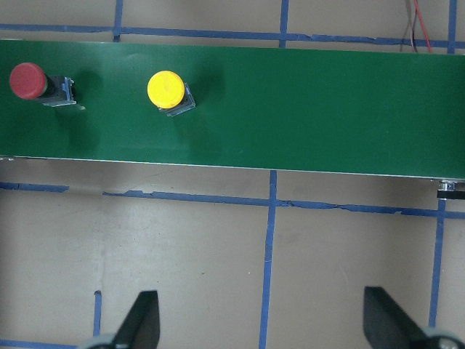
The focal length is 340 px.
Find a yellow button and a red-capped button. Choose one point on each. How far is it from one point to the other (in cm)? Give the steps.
Yellow button: at (165, 87), depth ~ 36.2 cm
Red-capped button: at (27, 79), depth ~ 35.8 cm
Offset across the image ~ 14.7 cm
Depth offset = 36.2 - 35.8 = 0.4 cm
Distance = sqrt(offset across the image**2 + depth offset**2) = sqrt(14.7**2 + 0.4**2) = 14.7 cm
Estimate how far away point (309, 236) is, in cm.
47.9
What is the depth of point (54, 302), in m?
0.50
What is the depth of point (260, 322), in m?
0.48
